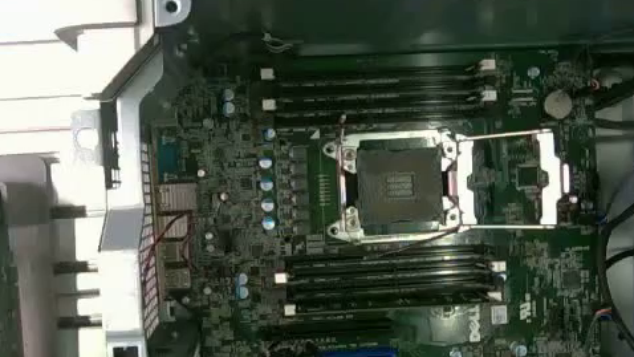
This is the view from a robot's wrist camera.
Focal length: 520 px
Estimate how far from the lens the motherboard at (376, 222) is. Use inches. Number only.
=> 14.2
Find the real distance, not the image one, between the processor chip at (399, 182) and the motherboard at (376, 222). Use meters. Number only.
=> 0.032
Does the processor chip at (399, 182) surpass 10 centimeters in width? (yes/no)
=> no
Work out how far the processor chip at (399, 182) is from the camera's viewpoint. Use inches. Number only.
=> 14.2
